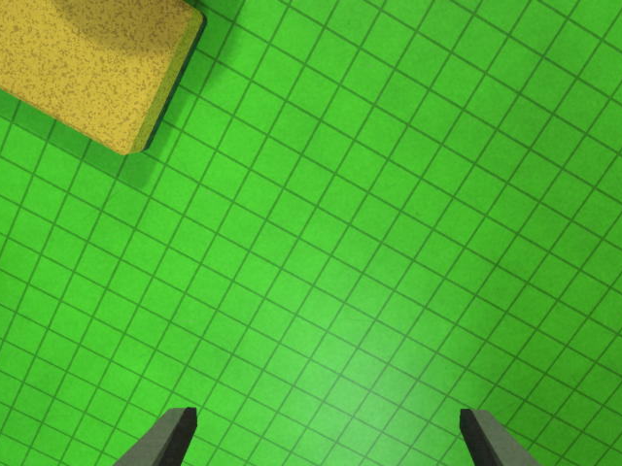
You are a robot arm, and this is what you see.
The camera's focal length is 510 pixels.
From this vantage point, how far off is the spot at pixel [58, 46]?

Maybe 0.194m.

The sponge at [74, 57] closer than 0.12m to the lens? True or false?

False

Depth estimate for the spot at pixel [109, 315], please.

The spot at pixel [109, 315] sits about 0.246m away.

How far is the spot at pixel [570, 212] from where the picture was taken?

Maybe 0.219m.

